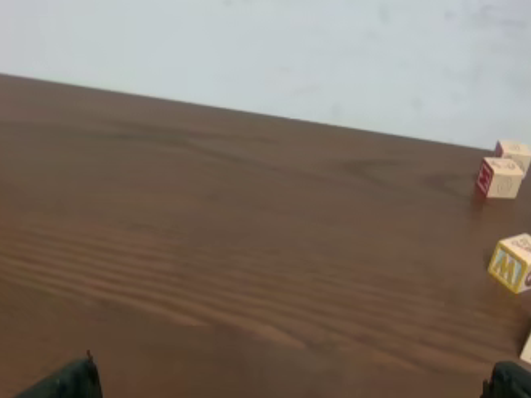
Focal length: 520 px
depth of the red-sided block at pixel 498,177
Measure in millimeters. 486 millimeters.
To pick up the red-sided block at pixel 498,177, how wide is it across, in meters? 0.040 meters.
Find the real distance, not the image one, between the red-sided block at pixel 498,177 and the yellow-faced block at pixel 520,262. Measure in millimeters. 133 millimeters.
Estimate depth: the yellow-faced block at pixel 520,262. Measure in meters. 0.374 meters.
